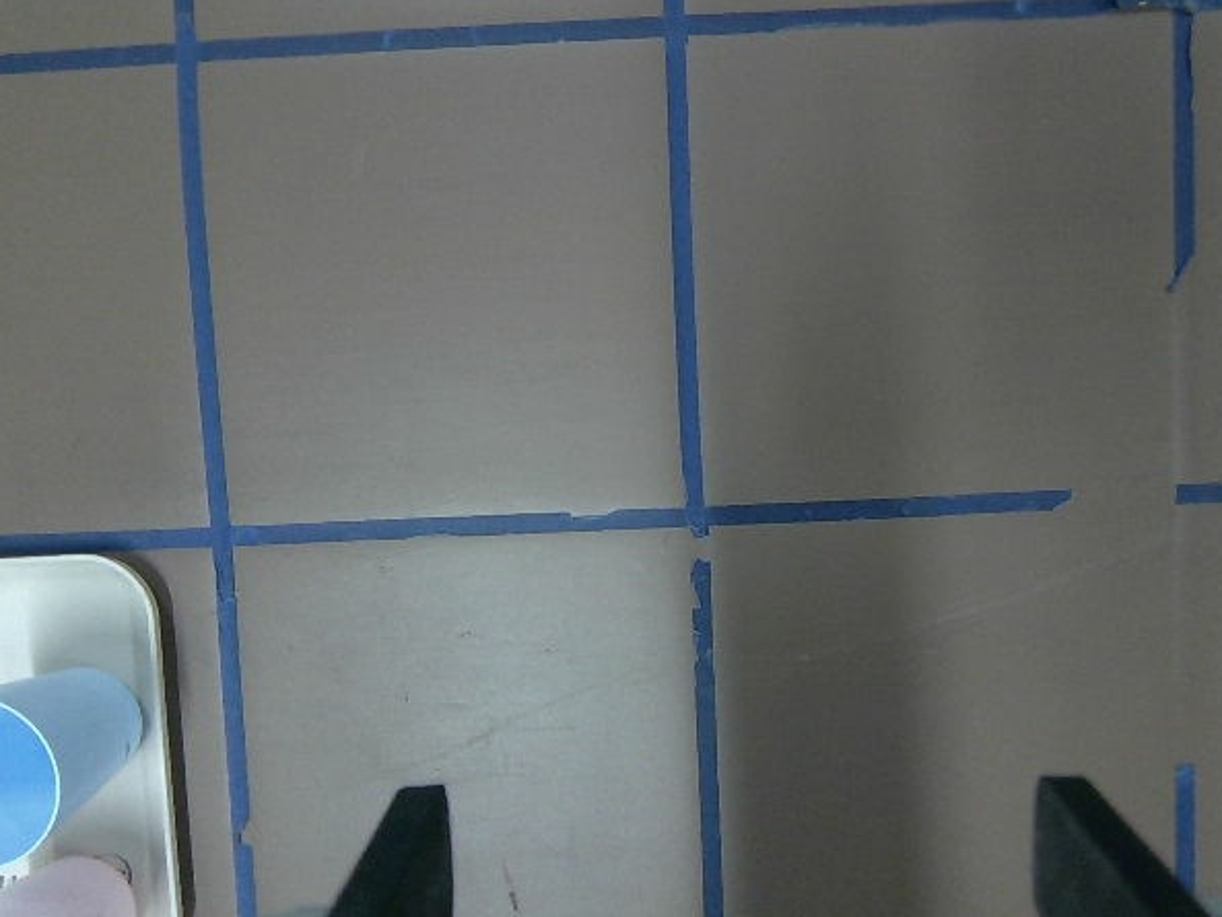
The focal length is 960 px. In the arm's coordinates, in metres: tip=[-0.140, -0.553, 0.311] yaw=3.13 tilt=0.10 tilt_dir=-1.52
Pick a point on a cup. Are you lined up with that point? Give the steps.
Cup: pixel (69, 724)
Where the gripper would land: (698, 562)
Gap right in the image ~ -0.282 m
Gap up in the image ~ -0.059 m
Image right, in the arm's axes = (cos(yaw), sin(yaw)) = (cos(3.13), sin(3.13)) = (-1.000, 0.012)
Image up, in the arm's axes = (-sin(yaw), cos(yaw)) = (-0.012, -1.000)
Move = gap right * image right + gap up * image up = -0.282 * (-1.000, 0.012) + (-0.059) * (-0.012, -1.000) = (0.283, 0.056) m
Target = tip + move = (-0.140, -0.553) + (0.283, 0.056) = (0.143, -0.497) m
Distance to move = sqrt(0.283**2 + 0.056**2) = 0.288 m
Lined up (within 0.02 m)? 0.288 >= 0.02, so no
